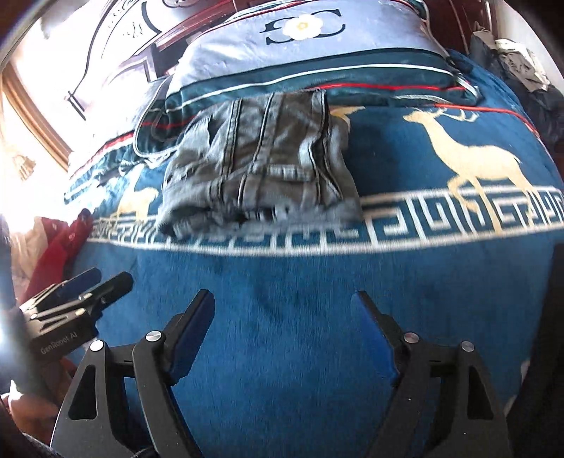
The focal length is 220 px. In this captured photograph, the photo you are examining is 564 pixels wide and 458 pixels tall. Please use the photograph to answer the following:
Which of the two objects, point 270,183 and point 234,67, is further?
point 234,67

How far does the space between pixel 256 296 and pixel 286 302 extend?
2.9 centimetres

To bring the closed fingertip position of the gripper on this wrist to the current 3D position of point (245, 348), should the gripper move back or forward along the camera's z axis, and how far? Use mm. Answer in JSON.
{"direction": "forward", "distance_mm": 39}

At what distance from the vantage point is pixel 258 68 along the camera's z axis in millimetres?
339

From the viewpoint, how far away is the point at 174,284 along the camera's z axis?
22.6 centimetres

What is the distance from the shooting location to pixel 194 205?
18.8cm

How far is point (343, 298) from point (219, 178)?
0.148 m

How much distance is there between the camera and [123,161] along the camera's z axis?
42.0 cm

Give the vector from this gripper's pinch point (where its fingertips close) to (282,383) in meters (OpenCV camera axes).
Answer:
(0.000, 0.083, 0.015)

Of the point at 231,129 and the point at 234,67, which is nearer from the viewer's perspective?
the point at 231,129

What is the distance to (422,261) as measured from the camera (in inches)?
6.37

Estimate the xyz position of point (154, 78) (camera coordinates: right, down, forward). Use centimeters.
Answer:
(-47.6, -59.3, 55.4)

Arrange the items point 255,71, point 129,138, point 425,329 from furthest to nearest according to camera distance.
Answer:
point 129,138 → point 255,71 → point 425,329

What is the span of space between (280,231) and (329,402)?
16.4 centimetres

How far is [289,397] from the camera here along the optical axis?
5.39 inches

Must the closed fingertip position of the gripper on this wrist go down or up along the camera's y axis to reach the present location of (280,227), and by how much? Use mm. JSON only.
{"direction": "up", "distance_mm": 44}

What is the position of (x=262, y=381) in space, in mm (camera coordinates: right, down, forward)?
(-15, 121, 150)

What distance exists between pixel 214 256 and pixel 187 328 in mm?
155

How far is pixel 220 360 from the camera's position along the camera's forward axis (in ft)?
0.552

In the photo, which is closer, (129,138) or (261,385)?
(261,385)

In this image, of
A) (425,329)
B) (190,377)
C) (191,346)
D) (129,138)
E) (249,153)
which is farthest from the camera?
(129,138)

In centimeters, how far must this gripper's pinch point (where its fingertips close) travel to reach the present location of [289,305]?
5.7

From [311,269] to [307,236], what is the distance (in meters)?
0.035

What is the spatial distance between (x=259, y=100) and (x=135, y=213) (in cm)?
29.3

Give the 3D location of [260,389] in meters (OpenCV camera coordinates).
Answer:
(-0.016, 0.128, 0.146)

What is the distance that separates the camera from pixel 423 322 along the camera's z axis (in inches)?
5.39

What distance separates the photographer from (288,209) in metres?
0.199
